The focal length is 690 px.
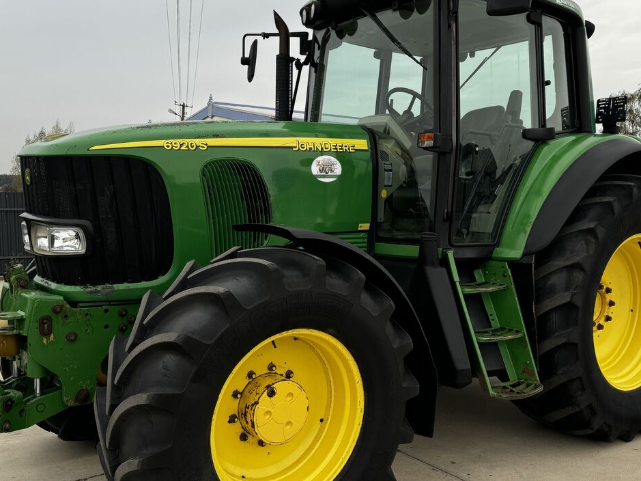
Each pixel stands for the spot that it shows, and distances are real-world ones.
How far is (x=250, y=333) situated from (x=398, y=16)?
2064 millimetres

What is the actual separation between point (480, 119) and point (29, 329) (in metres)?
2.53

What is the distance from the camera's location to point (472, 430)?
4222 mm

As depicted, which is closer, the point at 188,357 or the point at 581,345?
the point at 188,357

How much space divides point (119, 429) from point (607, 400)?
2.71 meters

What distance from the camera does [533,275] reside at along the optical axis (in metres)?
3.70

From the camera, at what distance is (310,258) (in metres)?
2.70

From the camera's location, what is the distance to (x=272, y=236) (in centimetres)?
336

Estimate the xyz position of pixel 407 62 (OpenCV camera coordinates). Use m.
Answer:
(0.48, -0.98, 3.82)

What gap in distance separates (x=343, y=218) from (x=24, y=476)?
2164 mm

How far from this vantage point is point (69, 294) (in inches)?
120

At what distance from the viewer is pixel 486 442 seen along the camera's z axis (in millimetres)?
4013

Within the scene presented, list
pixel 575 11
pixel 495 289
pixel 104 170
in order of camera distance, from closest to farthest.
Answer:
pixel 104 170
pixel 495 289
pixel 575 11

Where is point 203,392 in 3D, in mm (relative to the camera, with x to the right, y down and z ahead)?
(-412, 536, 2428)

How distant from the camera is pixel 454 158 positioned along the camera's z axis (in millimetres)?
3568

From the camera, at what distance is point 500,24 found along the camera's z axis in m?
3.89

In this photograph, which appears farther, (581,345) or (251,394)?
(581,345)

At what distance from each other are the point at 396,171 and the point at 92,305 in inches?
66.2

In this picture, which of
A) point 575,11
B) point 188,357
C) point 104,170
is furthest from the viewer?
point 575,11

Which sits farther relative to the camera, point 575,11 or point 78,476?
point 575,11

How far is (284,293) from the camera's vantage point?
2.58 meters

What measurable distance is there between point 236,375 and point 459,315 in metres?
1.28

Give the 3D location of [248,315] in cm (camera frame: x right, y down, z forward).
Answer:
(-26, 27, 251)
